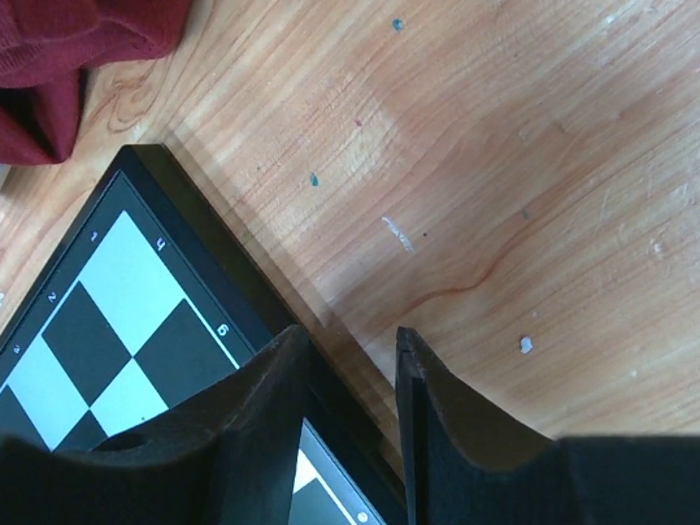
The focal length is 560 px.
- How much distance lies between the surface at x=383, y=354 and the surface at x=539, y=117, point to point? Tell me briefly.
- Estimated: 0.073 m.
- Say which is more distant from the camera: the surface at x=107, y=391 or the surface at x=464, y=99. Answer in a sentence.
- I think the surface at x=107, y=391.
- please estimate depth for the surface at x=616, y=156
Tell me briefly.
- Looks like 0.120 m.
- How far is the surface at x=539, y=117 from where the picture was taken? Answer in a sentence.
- The surface at x=539, y=117 sits about 0.127 m away.
